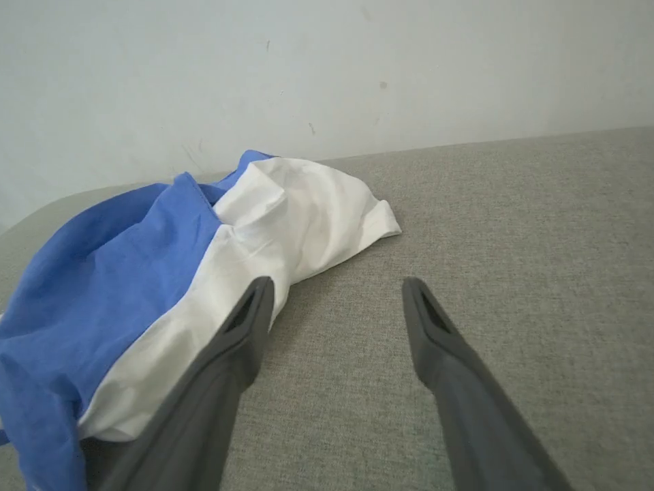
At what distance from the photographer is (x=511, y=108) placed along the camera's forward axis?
0.44 m

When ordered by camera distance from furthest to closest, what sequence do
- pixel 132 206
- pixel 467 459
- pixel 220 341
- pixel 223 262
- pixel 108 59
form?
1. pixel 108 59
2. pixel 132 206
3. pixel 223 262
4. pixel 220 341
5. pixel 467 459

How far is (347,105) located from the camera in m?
0.50

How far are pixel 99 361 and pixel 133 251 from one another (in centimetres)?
8.6

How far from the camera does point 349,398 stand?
0.560ft

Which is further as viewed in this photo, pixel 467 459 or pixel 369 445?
pixel 369 445

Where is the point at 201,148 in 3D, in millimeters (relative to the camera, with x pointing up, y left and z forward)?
(181, 233, 634)

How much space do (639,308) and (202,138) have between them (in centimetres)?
63.7

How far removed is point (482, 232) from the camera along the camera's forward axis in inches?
9.20

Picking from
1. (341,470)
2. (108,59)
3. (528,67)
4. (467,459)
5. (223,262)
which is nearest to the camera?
(467,459)

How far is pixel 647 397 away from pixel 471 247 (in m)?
0.12

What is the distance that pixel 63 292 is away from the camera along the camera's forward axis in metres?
0.21

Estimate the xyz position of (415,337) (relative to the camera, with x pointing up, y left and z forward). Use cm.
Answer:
(-2.4, -2.3, 8.9)

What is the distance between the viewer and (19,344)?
16.3 centimetres

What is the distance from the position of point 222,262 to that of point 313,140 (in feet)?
1.35

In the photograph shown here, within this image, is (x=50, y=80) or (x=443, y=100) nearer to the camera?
(x=443, y=100)

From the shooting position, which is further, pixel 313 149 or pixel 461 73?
pixel 313 149

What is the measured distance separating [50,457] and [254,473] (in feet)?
0.32

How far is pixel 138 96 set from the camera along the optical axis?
0.59 m

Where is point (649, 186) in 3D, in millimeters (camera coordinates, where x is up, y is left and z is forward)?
(44, -238, 233)

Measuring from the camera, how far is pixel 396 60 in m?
0.44

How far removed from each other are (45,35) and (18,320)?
62.9 centimetres

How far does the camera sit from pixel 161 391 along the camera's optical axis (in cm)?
17.1
